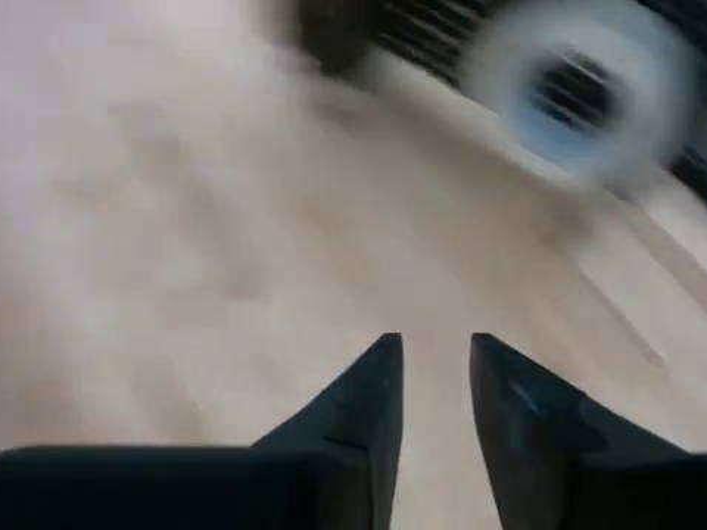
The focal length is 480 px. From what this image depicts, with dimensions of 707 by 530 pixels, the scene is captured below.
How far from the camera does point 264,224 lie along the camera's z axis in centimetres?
35.2

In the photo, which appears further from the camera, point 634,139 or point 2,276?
point 2,276

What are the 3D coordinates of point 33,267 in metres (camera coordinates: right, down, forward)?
(-0.212, 0.002, 0.332)

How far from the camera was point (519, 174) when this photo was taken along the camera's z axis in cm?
38.1

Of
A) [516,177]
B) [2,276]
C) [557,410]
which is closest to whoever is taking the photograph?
[557,410]

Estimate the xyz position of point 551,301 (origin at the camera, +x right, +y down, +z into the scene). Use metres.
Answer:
(0.144, 0.026, 0.334)

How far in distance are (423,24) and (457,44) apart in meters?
0.03

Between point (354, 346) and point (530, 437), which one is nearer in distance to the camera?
point (530, 437)

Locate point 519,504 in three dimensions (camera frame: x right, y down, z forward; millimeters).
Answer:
(27, 39, 75)

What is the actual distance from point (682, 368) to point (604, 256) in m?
0.10

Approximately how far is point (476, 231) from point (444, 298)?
0.203 feet

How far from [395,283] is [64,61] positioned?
1.089ft

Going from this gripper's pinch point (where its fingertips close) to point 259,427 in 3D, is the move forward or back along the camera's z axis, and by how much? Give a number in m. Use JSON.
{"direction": "forward", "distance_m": 0.184}

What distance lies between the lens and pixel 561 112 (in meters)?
0.30

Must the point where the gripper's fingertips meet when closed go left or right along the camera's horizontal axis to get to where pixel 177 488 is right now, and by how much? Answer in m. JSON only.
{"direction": "left", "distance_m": 0.033}

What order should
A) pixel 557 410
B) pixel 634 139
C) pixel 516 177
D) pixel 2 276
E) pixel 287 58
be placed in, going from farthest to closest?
pixel 287 58
pixel 516 177
pixel 2 276
pixel 634 139
pixel 557 410

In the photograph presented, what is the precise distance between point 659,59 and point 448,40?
134 millimetres

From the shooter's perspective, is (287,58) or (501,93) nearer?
(501,93)

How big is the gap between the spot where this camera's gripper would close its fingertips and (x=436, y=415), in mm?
207

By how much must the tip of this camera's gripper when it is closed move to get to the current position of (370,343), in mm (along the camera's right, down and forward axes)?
(-8, 33, 209)

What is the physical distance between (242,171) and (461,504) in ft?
0.91

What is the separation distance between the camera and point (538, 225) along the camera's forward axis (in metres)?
0.36

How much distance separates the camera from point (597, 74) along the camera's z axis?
27.2 cm

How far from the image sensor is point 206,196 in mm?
361

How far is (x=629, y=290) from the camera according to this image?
33.9 cm

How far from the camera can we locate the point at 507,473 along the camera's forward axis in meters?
0.08

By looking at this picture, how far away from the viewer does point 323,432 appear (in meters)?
0.06
